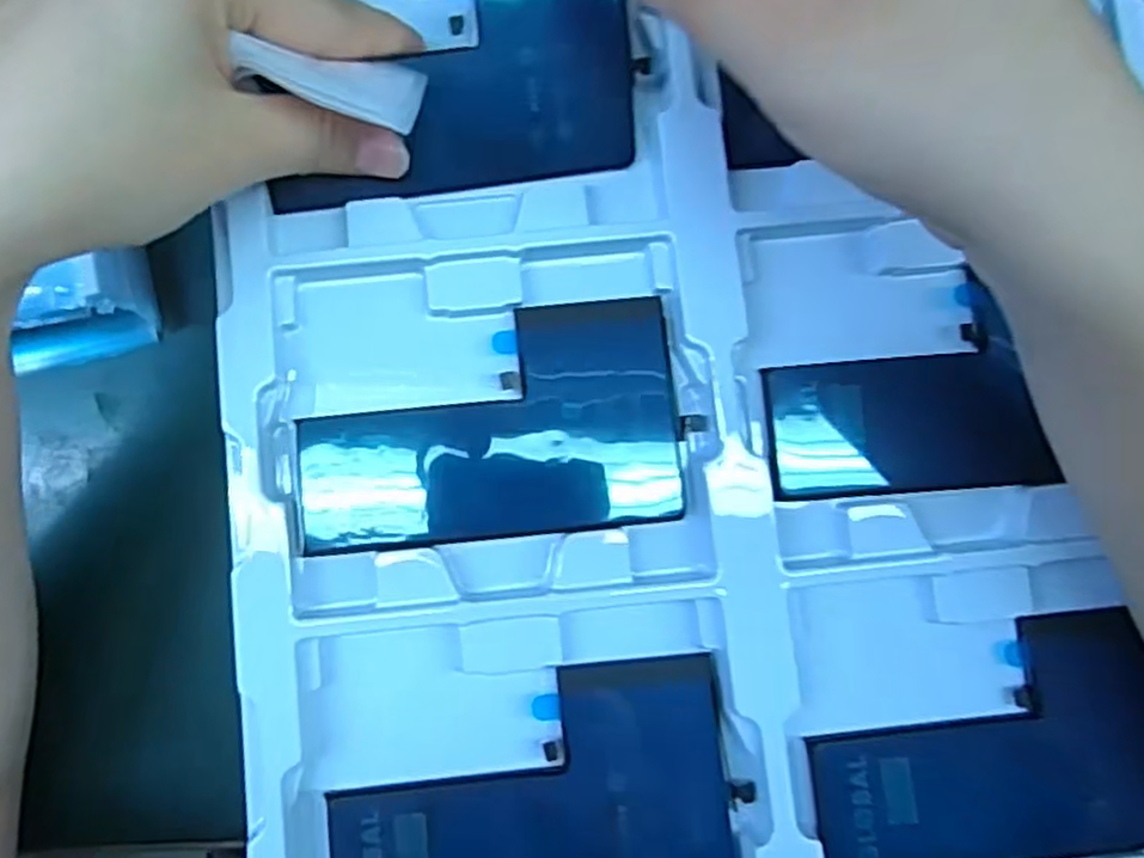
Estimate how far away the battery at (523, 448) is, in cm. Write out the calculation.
Edges: (296, 446), (678, 411)
Physical size ≈ 11.1 cm
Size in the image = √((678 - 296)² + (446 - 411)²) = 384 px
Focal length ≈ 860 px
Distance from the camera = focal length × physical size / size in the image = 860 × 11.1 / 384 = 24.9 cm
